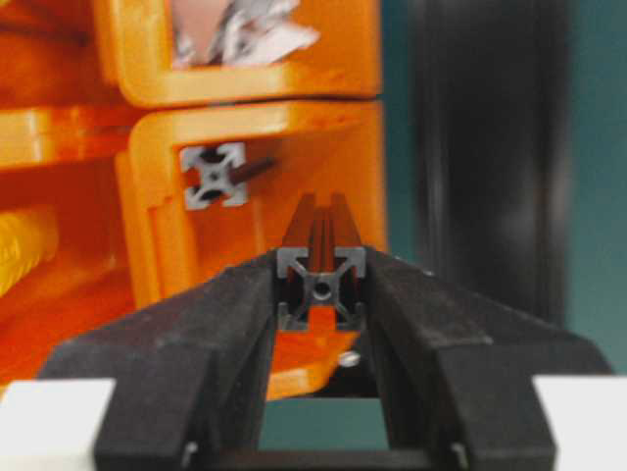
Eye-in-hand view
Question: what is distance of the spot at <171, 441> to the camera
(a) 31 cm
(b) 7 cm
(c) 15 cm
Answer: b

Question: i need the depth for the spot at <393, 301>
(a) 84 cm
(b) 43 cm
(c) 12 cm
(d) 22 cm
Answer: c

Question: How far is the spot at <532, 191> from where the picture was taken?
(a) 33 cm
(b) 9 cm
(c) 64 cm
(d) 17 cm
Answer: a

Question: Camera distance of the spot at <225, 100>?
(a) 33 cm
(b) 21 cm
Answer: b

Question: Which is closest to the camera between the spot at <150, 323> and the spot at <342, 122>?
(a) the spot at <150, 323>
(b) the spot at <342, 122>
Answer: a

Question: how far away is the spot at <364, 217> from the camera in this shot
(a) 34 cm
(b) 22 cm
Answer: a

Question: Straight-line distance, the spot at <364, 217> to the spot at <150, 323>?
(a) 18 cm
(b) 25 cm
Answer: b

